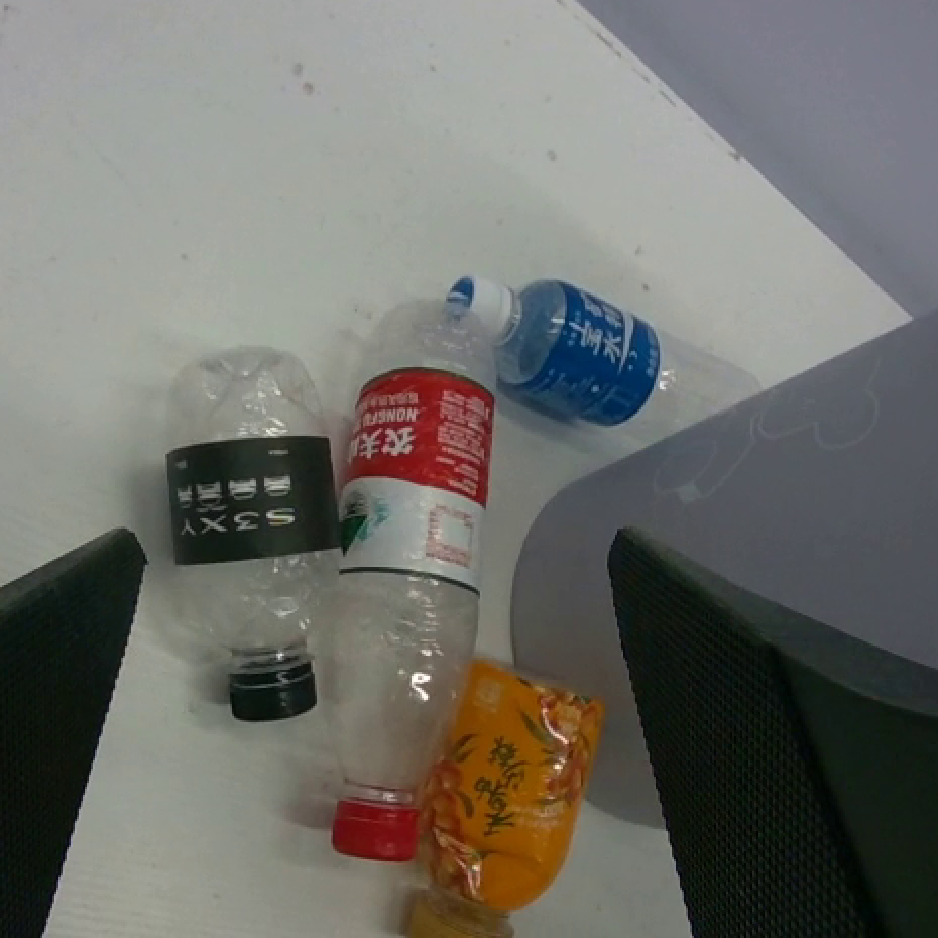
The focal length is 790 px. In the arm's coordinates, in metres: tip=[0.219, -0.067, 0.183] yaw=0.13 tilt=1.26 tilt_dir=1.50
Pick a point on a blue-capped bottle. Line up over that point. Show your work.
Blue-capped bottle: at (577, 354)
Spot straight below the gripper: (119, 670)
Offset right in the image ~ 0.185 m
Offset up in the image ~ 0.157 m
Image right, in the arm's axes = (cos(yaw), sin(yaw)) = (cos(0.13), sin(0.13)) = (0.992, 0.130)
Image up, in the arm's axes = (-sin(yaw), cos(yaw)) = (-0.130, 0.992)
Move = offset right * image right + offset up * image up = 0.185 * (0.992, 0.130) + 0.157 * (-0.130, 0.992) = (0.163, 0.180) m
Target = tip + move = (0.219, -0.067) + (0.163, 0.180) = (0.382, 0.113) m
Length of the move = sqrt(0.163**2 + 0.180**2) = 0.243 m
Lined up to begin with (within 0.02 m)? 0.243 >= 0.02, so no
